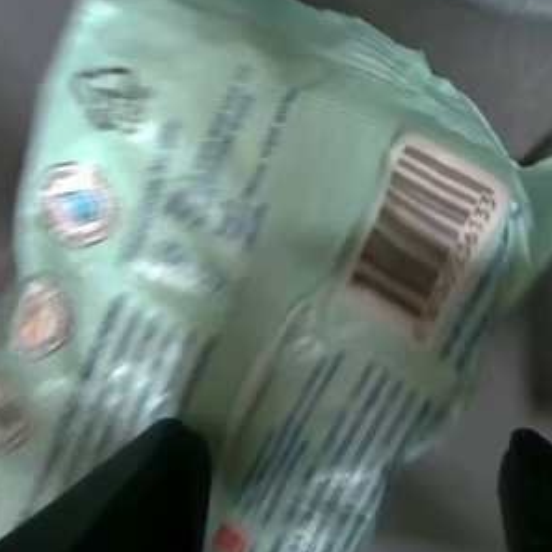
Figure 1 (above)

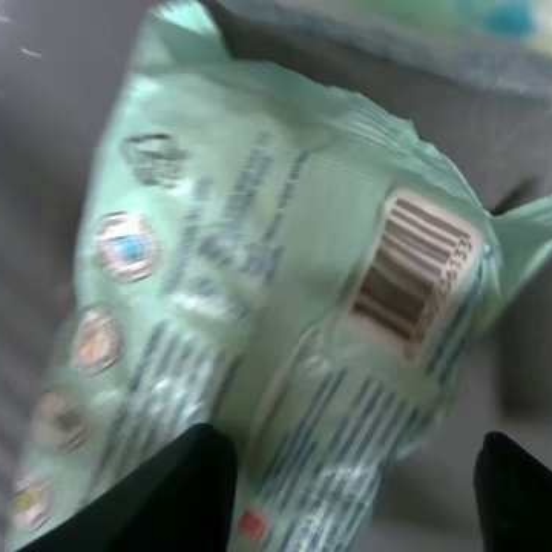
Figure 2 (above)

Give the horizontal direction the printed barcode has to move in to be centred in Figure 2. left
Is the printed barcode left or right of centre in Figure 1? right
